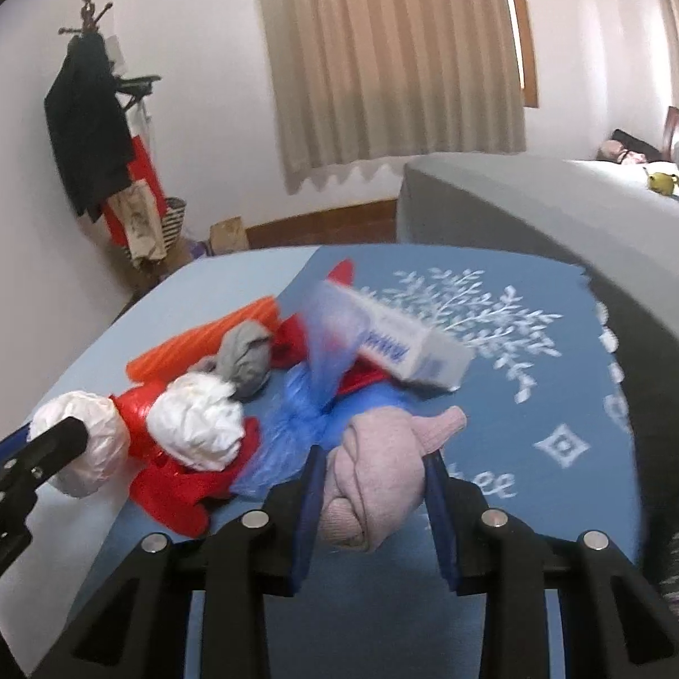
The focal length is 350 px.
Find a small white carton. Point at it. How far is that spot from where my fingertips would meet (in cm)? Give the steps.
Where the fingertips would meet: at (377, 460), depth ≈ 12.9 cm
Small white carton: at (415, 351), depth ≈ 17.8 cm
Forward = object depth − fingertip depth = 17.8 − 12.9 = 4.9 cm
Right of the fingertips ≈ 2.0 cm
Down from the fingertips ≈ -4.4 cm
Straight-line distance = √(forward² + right² + down²) = √(4.9² + 2.0² + (-4.4)²) = 6.9 cm
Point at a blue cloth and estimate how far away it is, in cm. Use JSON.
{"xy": [374, 632], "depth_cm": 11.5}
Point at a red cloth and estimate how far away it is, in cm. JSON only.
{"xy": [169, 491], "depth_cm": 14.5}
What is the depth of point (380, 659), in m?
0.105
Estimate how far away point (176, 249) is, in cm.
149.5
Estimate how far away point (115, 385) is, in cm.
27.5
